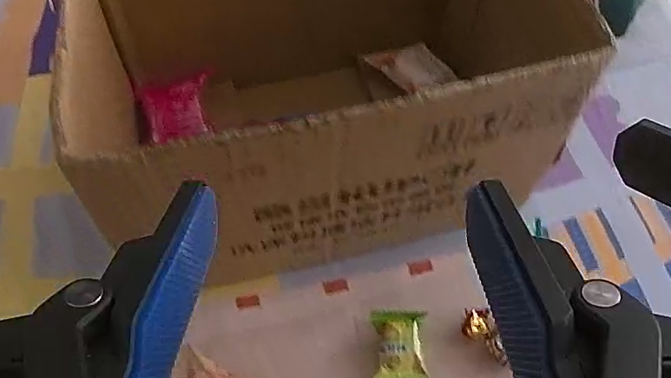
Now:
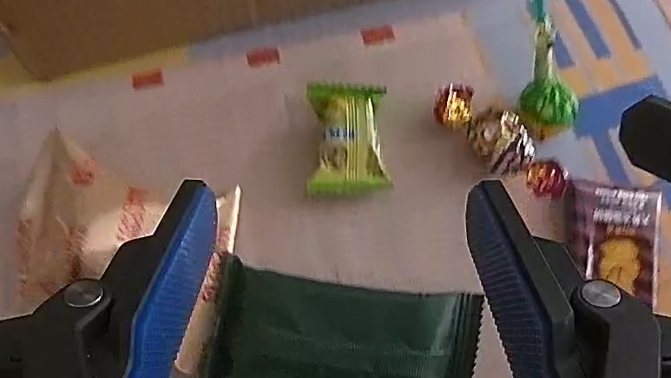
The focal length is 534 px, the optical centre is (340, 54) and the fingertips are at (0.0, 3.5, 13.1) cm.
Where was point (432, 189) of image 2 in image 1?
out of view
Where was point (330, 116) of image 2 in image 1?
[387, 335]
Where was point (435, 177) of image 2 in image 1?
[462, 371]
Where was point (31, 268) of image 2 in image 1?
out of view
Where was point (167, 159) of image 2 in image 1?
[264, 360]
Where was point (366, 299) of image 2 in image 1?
out of view
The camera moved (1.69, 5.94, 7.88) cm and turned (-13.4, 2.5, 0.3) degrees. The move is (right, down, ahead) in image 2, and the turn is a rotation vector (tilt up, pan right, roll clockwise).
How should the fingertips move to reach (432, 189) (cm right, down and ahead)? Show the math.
Match in image 1: out of view, so can't triangulate
Estimated depth ≈ 19.3 cm
Right of the camera = (x − centre x) × depth ÷ focal length = (432 − 340) × 19.3 ÷ 534 = 3.3 cm
Down from the camera = (y − centre y) × depth ÷ focal length = (189 − 54) × 19.3 ÷ 534 = 4.9 cm
From the fingertips = (right, down, depth) − fingertips = (3.3, 4.9, 19.3) − (0.0, 3.5, 13.1) = (3.3, 1.4, 6.2) cm
Between the fingers? no
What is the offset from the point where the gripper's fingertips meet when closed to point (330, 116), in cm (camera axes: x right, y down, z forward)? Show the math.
Match in image 1: (387, 335)
Lens distortion: too large to triangulate
Estimated depth ≈ 19.3 cm
Right of the camera = (x − centre x) × depth ÷ focal length = (330 − 340) × 19.3 ÷ 534 = -0.4 cm
Down from the camera = (y − centre y) × depth ÷ focal length = (116 − 54) × 19.3 ÷ 534 = 2.2 cm
From the fingertips = (right, down, depth) − fingertips = (-0.4, 2.2, 19.3) − (0.0, 3.5, 13.1) = (-0.4, -1.3, 6.2) cm
Between the fingers? no
